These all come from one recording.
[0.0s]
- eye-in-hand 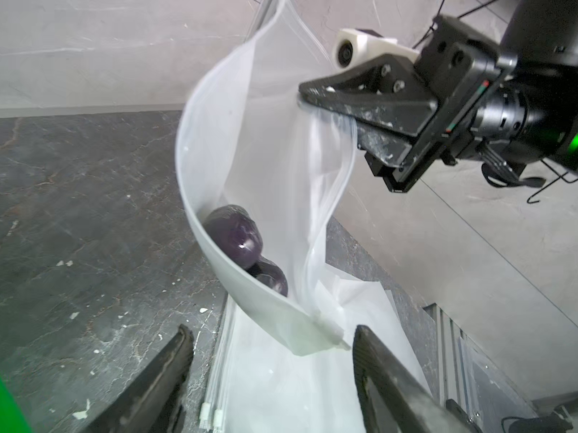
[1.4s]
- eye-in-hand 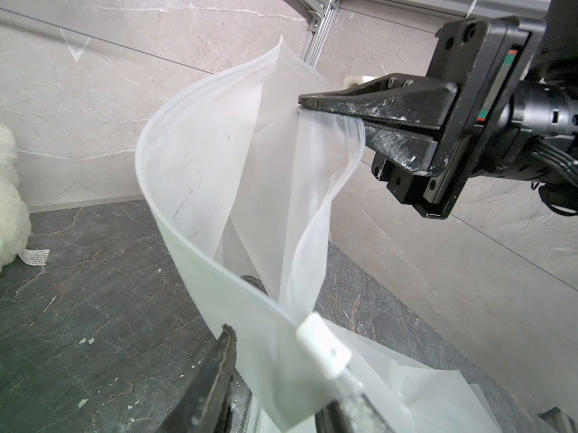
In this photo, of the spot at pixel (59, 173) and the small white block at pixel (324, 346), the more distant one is the spot at pixel (59, 173).
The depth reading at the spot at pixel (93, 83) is 0.315 m.
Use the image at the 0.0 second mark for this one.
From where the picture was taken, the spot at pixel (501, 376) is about 0.597 m away.
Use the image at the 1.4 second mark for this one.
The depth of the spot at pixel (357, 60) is 0.546 m.
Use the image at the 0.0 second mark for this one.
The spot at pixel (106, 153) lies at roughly 0.335 m from the camera.
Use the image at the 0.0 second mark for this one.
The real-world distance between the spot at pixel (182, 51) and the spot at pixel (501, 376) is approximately 0.954 m.
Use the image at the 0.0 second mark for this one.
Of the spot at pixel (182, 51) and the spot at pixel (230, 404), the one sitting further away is the spot at pixel (182, 51).
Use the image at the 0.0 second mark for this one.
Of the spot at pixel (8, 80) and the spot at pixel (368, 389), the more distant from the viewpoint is the spot at pixel (8, 80).
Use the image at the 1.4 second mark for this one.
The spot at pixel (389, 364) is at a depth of 0.367 m.
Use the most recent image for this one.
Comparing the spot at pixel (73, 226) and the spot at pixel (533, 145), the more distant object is the spot at pixel (73, 226).
